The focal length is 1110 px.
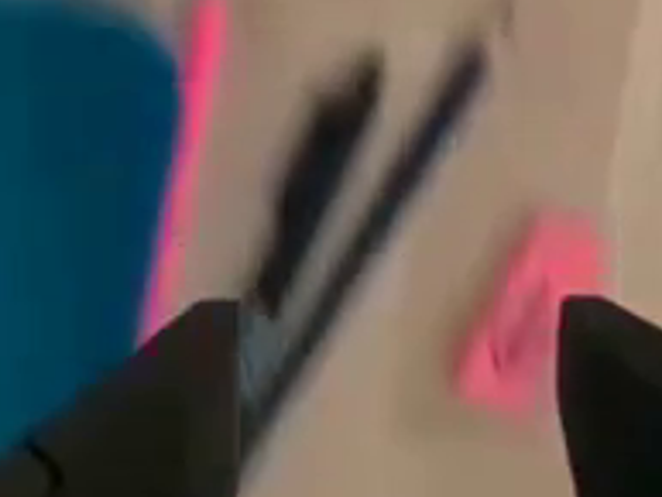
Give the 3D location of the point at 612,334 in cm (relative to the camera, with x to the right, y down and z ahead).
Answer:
(2.4, 0.7, 9.8)

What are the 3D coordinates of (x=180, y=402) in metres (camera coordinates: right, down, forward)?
(-0.011, 0.011, 0.082)

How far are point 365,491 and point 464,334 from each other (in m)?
0.051

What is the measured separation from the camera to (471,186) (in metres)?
0.274

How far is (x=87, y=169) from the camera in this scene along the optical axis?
25.6cm

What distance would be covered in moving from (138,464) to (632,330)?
0.047 meters

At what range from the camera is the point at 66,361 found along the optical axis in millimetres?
271

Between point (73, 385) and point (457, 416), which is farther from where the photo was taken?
point (457, 416)

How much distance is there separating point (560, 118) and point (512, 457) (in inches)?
3.69

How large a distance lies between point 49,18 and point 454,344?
0.129 meters

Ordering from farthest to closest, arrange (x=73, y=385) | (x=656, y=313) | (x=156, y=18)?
(x=656, y=313) > (x=73, y=385) > (x=156, y=18)

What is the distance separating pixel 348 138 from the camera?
264 mm

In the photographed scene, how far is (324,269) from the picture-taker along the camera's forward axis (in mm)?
275

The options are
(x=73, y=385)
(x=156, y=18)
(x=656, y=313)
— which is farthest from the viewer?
(x=656, y=313)

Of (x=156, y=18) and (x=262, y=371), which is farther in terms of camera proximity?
(x=262, y=371)

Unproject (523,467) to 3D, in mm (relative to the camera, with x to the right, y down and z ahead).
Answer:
(51, 59, 306)

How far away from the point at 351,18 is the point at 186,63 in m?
0.039

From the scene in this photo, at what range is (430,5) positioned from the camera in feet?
0.840

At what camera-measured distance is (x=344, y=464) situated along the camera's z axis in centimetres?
29.6

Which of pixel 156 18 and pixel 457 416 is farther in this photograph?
pixel 457 416

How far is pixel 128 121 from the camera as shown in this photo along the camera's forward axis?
0.253 meters

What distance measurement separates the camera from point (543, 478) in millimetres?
308
